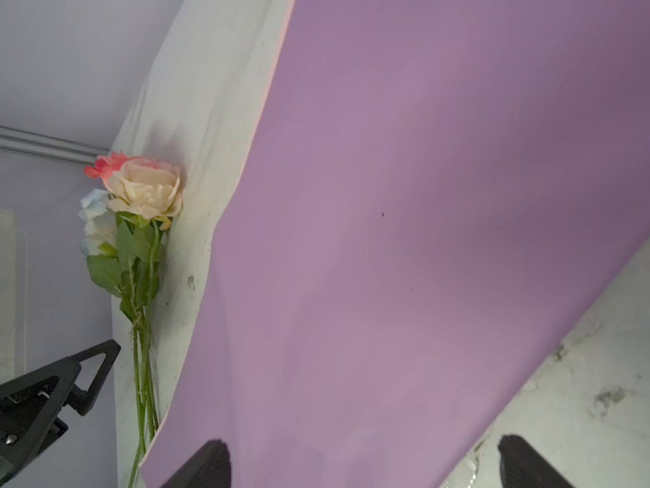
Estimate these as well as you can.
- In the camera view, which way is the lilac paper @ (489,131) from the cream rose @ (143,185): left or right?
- right
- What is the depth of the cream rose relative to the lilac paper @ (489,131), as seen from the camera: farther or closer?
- farther
